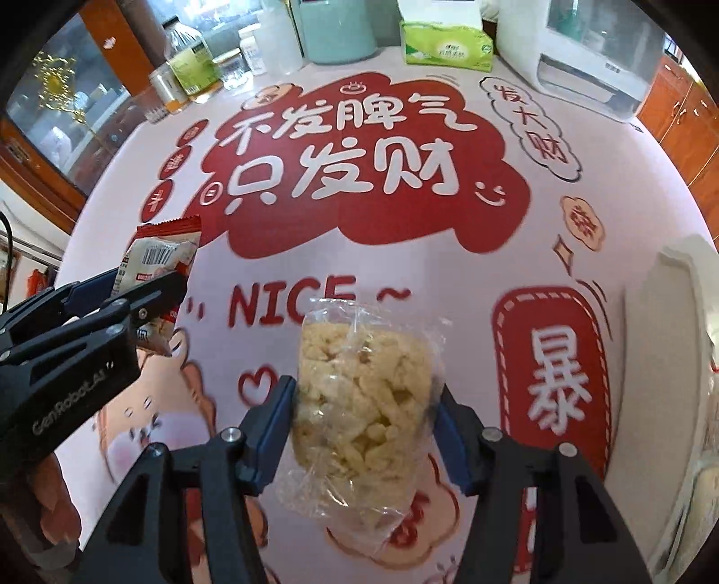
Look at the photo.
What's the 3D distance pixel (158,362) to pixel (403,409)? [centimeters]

19.6 centimeters

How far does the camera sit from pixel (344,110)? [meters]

0.239 meters

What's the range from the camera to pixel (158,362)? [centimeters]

17.4 centimeters

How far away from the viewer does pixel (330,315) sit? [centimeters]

11.0 centimeters

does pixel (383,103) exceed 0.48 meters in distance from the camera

no

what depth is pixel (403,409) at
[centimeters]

9.1 centimeters

